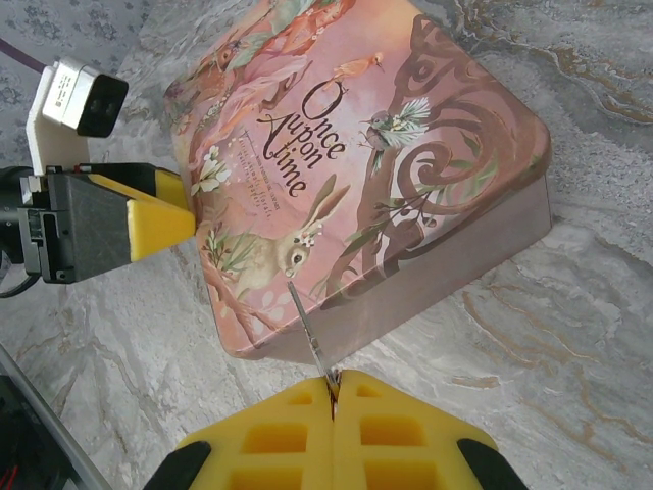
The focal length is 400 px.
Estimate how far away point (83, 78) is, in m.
0.239
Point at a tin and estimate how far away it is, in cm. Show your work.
Pixel: (347, 153)
Endpoints: (197, 243), (485, 70)
Apparent size = sqrt((485 - 197)^2 + (243 - 70)^2) = 336 px
Real size: about 17.8 cm
Distance from the camera = focal length * real size / apparent size = 400 * 17.8 / 336 = 21.2 cm
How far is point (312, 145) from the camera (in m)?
0.218
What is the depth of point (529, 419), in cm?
19.6
